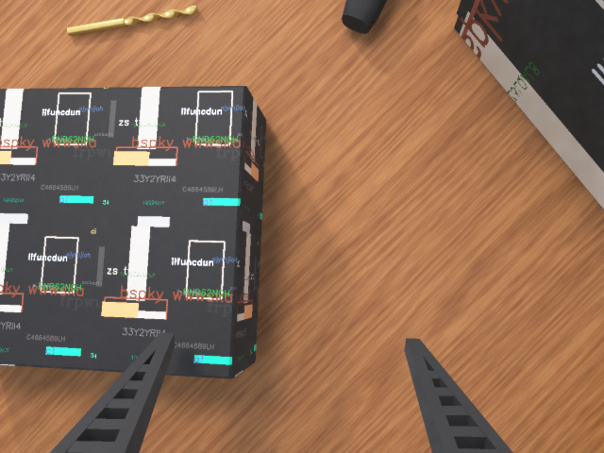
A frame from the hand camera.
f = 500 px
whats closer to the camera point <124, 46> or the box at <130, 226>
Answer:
box at <130, 226>
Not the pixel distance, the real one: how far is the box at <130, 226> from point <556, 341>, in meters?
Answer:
0.154
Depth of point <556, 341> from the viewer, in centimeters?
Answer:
18.1
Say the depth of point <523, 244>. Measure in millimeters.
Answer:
186
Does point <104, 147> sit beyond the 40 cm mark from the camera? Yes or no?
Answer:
No.
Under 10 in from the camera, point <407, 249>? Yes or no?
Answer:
Yes.
